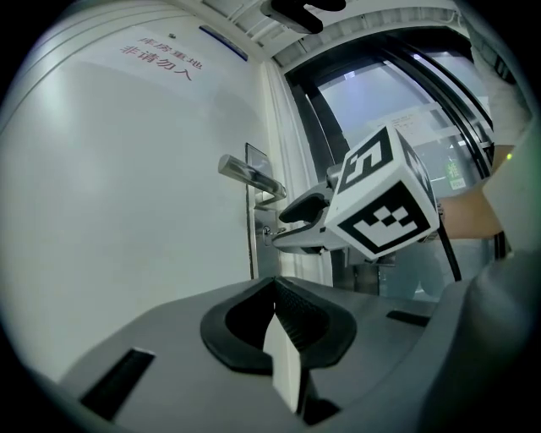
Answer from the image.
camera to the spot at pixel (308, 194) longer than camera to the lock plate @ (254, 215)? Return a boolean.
False

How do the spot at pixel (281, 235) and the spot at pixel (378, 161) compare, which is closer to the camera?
spot at pixel (378, 161)

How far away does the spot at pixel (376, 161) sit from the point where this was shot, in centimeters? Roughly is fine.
6

